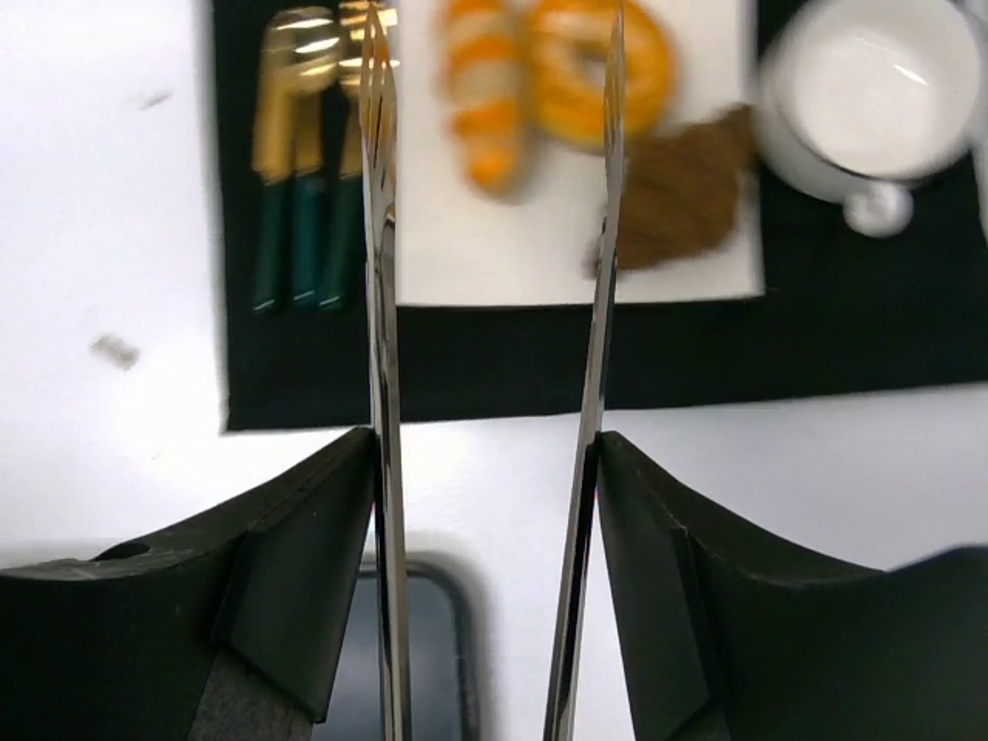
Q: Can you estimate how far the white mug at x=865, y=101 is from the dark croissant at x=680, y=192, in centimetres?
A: ~12.0 cm
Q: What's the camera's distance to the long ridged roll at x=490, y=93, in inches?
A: The long ridged roll at x=490, y=93 sits about 12.3 in away.
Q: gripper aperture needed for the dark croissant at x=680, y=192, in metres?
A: 0.065 m or so.
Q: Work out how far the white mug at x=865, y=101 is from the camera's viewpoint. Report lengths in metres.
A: Close to 0.331 m.
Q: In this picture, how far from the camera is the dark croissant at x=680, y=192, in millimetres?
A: 319 mm from the camera.
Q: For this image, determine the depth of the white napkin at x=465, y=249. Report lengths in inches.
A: I'd estimate 14.1 in.
